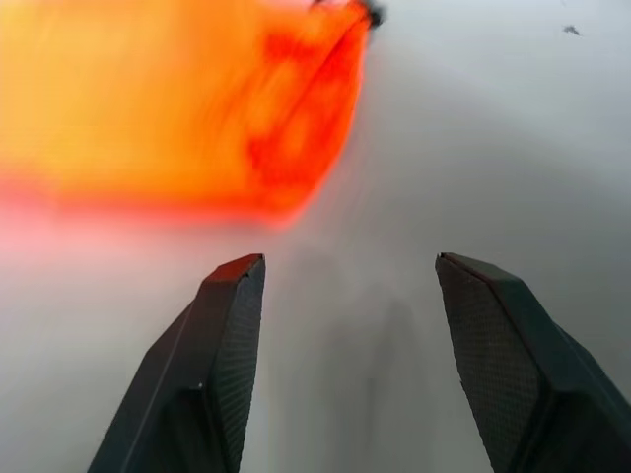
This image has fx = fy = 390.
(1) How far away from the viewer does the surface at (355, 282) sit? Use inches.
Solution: 4 in
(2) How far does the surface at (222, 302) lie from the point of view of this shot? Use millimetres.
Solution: 70 mm
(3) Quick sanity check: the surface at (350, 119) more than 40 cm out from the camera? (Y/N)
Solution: N
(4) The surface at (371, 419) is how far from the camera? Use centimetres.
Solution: 9 cm
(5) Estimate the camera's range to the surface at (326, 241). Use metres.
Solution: 0.12 m
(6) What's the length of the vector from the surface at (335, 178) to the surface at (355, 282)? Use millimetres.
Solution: 43 mm
